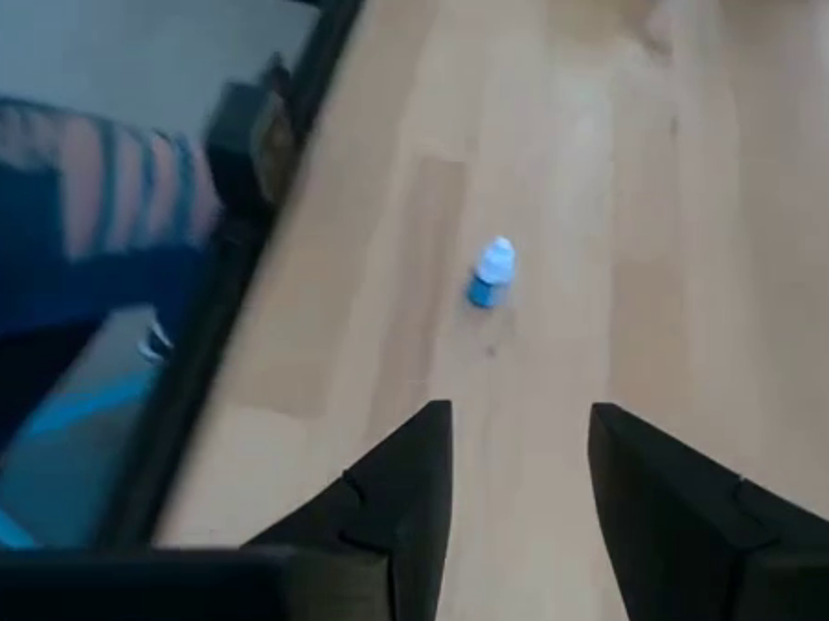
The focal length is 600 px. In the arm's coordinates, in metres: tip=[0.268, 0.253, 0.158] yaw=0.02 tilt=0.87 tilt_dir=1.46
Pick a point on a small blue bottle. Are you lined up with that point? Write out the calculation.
Small blue bottle: pixel (493, 276)
Going straight down, the gripper lands at: (434, 559)
Offset right in the picture ~ 0.023 m
Offset up in the picture ~ 0.131 m
Picture right, in the arm's axes = (cos(yaw), sin(yaw)) = (cos(0.02), sin(0.02)) = (1.000, 0.020)
Picture up, in the arm's axes = (-sin(yaw), cos(yaw)) = (-0.020, 1.000)
Move = offset right * picture right + offset up * picture up = 0.023 * (1.000, 0.020) + 0.131 * (-0.020, 1.000) = (0.020, 0.131) m
Goal = tip + move = (0.268, 0.253) + (0.020, 0.131) = (0.288, 0.384) m
Length of the move = sqrt(0.020**2 + 0.131**2) = 0.133 m
Lined up (within 0.02 m)? 0.133 >= 0.02, so no
